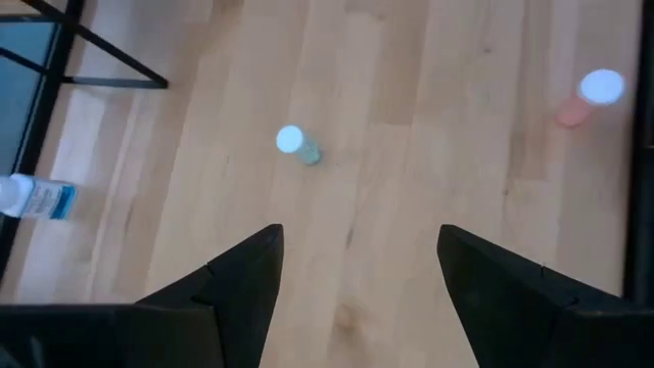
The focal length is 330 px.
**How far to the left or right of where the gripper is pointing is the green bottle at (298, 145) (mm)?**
41 mm to the left

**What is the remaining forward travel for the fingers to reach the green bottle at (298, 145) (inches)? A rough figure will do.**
About 8 in

